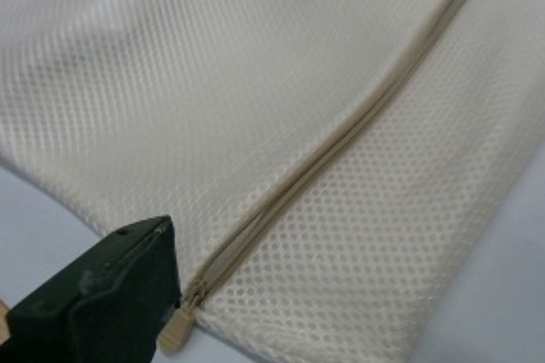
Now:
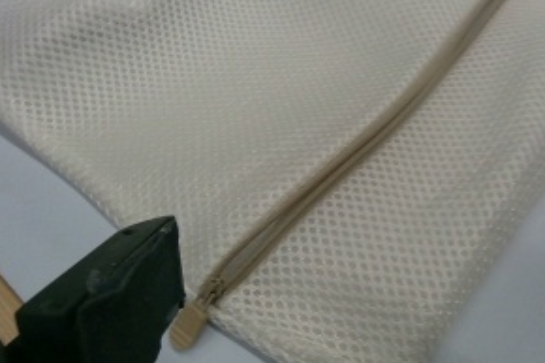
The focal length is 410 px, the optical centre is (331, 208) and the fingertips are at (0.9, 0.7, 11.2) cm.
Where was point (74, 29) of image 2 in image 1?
[57, 55]
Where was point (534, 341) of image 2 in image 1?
[520, 320]
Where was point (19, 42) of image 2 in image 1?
[5, 71]
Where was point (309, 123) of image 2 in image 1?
[286, 124]
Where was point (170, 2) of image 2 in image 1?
[148, 22]
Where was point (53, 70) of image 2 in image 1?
[39, 96]
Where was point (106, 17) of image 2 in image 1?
[87, 41]
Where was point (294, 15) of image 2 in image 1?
[269, 24]
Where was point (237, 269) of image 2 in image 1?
[219, 271]
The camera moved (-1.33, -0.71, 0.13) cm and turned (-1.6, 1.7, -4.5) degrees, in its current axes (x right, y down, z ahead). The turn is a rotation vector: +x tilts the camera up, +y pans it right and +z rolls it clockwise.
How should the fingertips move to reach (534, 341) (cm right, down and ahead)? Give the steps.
Match in image 1: (520, 320)
Lens distortion: small
With the camera's turn undone = (520, 320) rotated by (1.6, -1.7, 4.5) degrees = (495, 320)
Disparity in x = 495 − 534 = -39 px
Pixels from centre = 495 − 331 = 164 px
Depth = (focal length × move right − pixels from centre × move ahead) / disparity = (410 × (-1.33) − 164 × 0.13) / (-39) = (-545.3 − 21.32) / (-39) = -566.62 / (-39) = 14.5 cm
Right of the camera = (x − centre x) × depth / focal length = (534 − 331) × 14.5 / 410 = 7.2 cm
Down from the camera = (y − centre y) × depth / focal length = (341 − 208) × 14.5 / 410 = 4.7 cm
Offset = (right, down, depth) − fingertips = (7.2, 4.7, 14.5) − (0.9, 0.7, 11.2) = (6.3, 4.0, 3.3) cm
Would the fingertips close on that exact spot? no
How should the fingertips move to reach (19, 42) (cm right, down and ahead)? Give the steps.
Match in image 1: (5, 71)
Lens distortion: small
With the camera's turn undone = (5, 71) rotated by (1.6, -1.7, 4.5) degrees = (-6, 28)
Disparity in x = -6 − 19 = -25 px
Pixels from centre = -6 − 331 = -337 px
Depth = (focal length × move right − pixels from centre × move ahead) / disparity = (410 × (-1.33) − (-337) × 0.13) / (-25) = (-545.3 − (-43.81)) / (-25) = -501.49 / (-25) = 20.1 cm
Right of the camera ≈ -15.5 cm
Down from the camera ≈ -8.2 cm
Offset = (right, down, depth) − fingertips = (-15.5, -8.2, 20.1) − (0.9, 0.7, 11.2) = (-16.4, -8.9, 8.9) cm
Would the fingertips close on that exact spot? no
